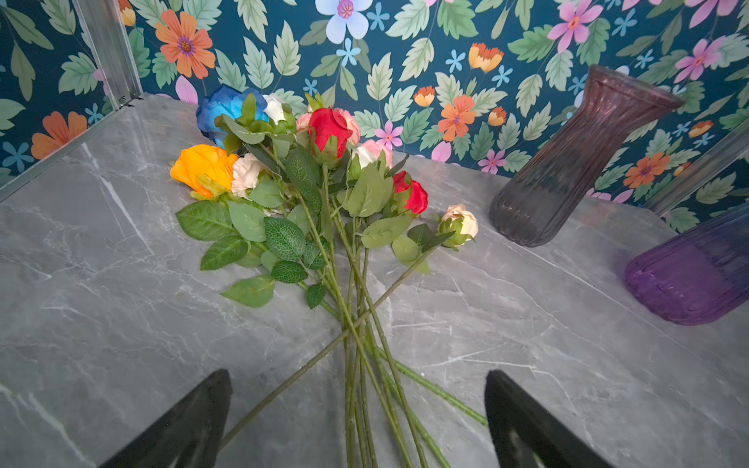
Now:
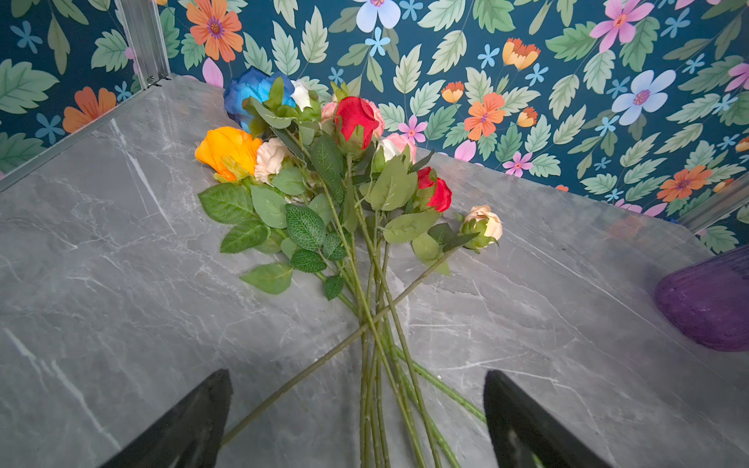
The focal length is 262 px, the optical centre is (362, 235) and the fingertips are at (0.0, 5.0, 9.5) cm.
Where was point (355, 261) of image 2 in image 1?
[335, 268]
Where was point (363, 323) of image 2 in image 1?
[345, 329]
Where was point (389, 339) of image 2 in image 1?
[371, 341]
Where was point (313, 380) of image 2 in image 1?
[298, 389]
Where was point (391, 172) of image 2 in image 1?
[367, 178]
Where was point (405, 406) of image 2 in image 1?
[389, 406]
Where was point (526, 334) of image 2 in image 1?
[505, 325]
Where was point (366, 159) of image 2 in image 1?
[342, 167]
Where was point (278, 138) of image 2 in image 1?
[252, 154]
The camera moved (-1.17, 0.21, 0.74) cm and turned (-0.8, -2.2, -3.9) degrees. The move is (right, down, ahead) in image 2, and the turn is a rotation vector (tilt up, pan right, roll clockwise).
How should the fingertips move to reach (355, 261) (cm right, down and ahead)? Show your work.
Match in image 1: (335, 268)
Lens distortion: small
Corrected for the turn = (335, 268) rotated by (0.8, 2.2, 3.9) degrees = (343, 263)
Shift in x = 343 - 355 = -12 px
Pixels from centre = 343 - 362 = -19 px
Depth = (focal length * move right - pixels from centre * move ahead) / shift = (262 * (-1.17) - (-19) * 0.74) / (-12) = (-306.54 - (-14.06)) / (-12) = -292.48 / (-12) = 24.4 cm
Right of the camera = (x - centre x) * depth / focal length = (355 - 362) * 24.4 / 262 = -0.7 cm
Down from the camera = (y - centre y) * depth / focal length = (261 - 235) * 24.4 / 262 = 2.4 cm
Offset = (right, down, depth) - fingertips = (-0.7, 2.4, 24.4) - (0.0, 5.0, 9.5) = (-0.7, -2.6, 14.9) cm
Would closing now pinch that exact spot? no
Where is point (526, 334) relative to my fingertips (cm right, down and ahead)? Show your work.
Match in image 1: (505, 325)
Lens distortion: small
Corrected for the turn = (505, 325) rotated by (0.8, 2.2, 3.9) degrees = (511, 333)
Shift in x = 511 - 526 = -15 px
Pixels from centre = 511 - 362 = 149 px
Depth = (focal length * move right - pixels from centre * move ahead) / shift = (262 * (-1.17) - 149 * 0.74) / (-15) = (-306.54 - 110.26) / (-15) = -416.8 / (-15) = 27.8 cm
Right of the camera: about 17.6 cm
Down from the camera: about 9.8 cm
Offset = (right, down, depth) - fingertips = (17.6, 9.8, 27.8) - (0.0, 5.0, 9.5) = (17.6, 4.8, 18.3) cm
Would closing now pinch that exact spot? no
